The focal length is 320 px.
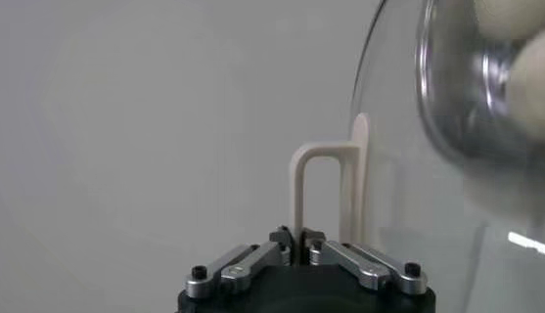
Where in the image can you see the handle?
(300, 188)

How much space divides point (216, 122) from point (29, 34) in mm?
325

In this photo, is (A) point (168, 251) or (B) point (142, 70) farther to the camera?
(A) point (168, 251)

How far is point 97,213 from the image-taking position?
0.553 meters

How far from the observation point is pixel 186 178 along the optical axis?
0.539 metres

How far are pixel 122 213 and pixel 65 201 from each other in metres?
0.100

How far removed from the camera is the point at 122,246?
1.842 ft

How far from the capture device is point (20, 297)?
1.881 feet

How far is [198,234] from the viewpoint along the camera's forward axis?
21.82 inches

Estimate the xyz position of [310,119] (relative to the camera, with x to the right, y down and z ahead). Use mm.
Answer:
(61, -59, 516)

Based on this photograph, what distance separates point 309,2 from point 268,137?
21.6cm

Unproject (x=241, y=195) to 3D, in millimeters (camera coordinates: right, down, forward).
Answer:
(-52, 65, 541)

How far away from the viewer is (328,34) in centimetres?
49.5

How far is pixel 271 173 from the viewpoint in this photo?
533 millimetres

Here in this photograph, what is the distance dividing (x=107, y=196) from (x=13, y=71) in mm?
246

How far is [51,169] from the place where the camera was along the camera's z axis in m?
0.544

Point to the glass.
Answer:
(403,173)
